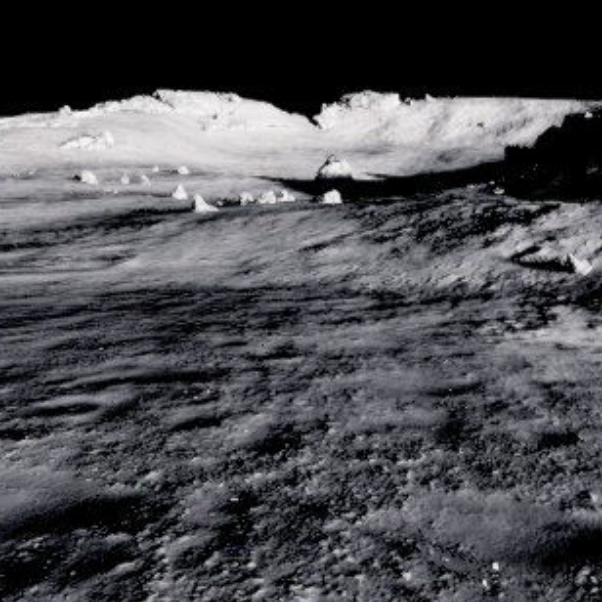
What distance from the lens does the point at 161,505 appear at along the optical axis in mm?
5581

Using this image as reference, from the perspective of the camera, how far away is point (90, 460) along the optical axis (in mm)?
6381

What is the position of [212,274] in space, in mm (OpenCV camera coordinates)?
(-3228, -958, 21802)

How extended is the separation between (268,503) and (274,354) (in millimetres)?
5384

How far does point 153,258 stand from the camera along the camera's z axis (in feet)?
81.7

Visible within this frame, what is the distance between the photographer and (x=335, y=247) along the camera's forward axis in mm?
25252

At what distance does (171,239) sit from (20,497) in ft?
78.5

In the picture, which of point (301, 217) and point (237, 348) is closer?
point (237, 348)

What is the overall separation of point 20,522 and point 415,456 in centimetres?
400

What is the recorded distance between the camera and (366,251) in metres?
24.5

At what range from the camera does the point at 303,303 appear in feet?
53.8

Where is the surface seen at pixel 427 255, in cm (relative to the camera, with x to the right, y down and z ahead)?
(444, -173, 2346)

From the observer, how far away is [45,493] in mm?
5635

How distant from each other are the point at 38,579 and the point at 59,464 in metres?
1.95

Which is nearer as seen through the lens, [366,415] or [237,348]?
[366,415]

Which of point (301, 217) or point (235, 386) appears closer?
point (235, 386)

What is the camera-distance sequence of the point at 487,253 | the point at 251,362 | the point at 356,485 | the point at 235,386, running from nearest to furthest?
the point at 356,485, the point at 235,386, the point at 251,362, the point at 487,253

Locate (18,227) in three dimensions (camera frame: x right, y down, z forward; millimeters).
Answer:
(-17091, -4410, 35666)

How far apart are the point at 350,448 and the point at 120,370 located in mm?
4264

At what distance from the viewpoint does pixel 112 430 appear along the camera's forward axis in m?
7.19

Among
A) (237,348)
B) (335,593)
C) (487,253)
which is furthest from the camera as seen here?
(487,253)

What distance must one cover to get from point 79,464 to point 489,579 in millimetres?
3889

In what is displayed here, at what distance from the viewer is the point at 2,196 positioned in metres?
52.5
